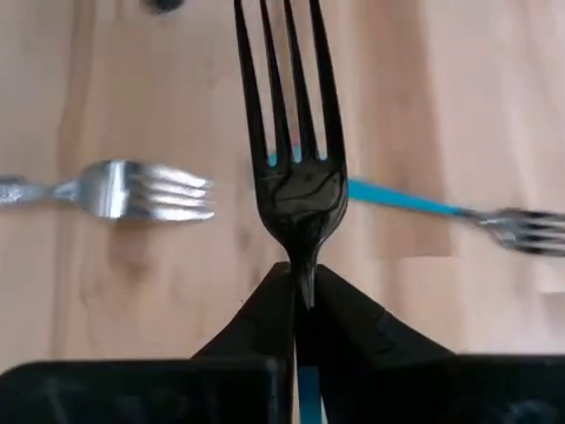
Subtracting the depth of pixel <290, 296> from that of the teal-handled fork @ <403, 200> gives 108 mm.
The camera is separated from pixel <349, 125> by 196 mm.
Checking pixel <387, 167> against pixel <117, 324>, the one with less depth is pixel <117, 324>.
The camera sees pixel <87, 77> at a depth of 177 mm.
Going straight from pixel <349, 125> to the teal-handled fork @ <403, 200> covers 46 mm.
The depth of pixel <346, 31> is 208 mm.
